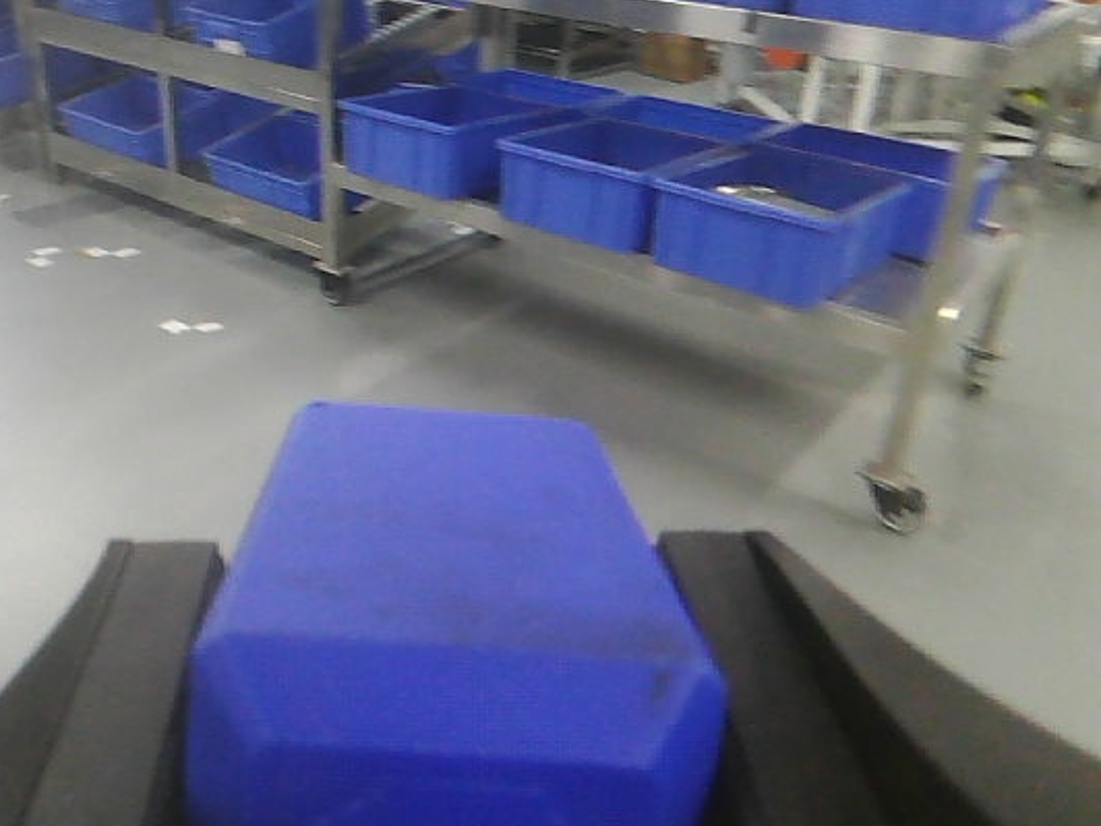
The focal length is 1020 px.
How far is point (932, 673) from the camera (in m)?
0.09
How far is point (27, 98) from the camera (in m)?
3.44
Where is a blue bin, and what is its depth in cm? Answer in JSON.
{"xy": [795, 251], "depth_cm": 174.8}
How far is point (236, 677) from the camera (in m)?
0.08
